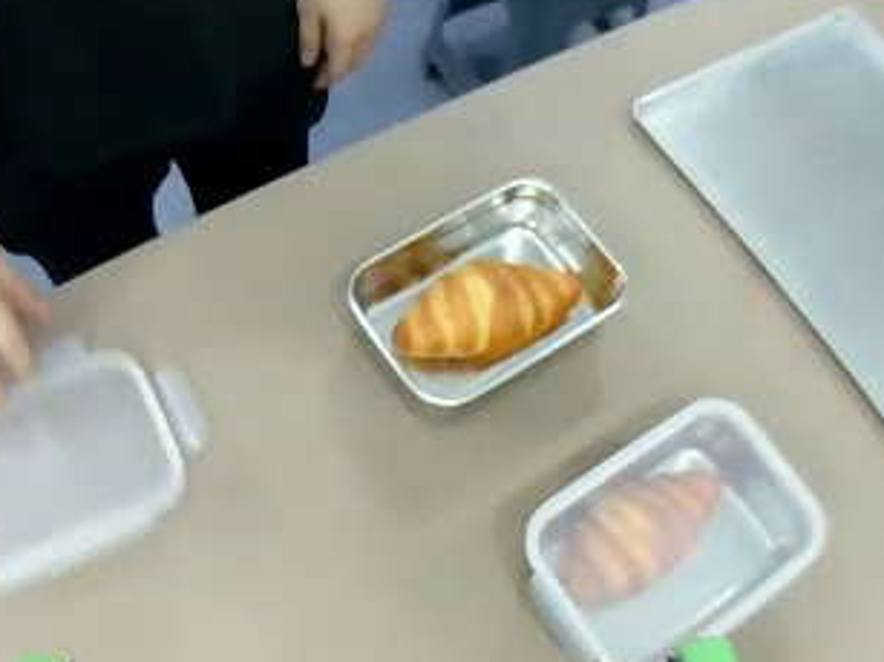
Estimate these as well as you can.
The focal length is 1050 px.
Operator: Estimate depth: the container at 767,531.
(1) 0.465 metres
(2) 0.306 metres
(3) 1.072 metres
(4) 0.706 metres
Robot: (4)
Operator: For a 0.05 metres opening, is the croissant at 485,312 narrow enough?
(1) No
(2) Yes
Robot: (1)
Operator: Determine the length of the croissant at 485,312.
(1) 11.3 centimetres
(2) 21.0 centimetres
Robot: (1)
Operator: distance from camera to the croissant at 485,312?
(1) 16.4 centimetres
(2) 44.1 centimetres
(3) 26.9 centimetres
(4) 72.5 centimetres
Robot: (4)
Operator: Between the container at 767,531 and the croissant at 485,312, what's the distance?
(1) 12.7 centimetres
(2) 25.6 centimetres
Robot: (2)
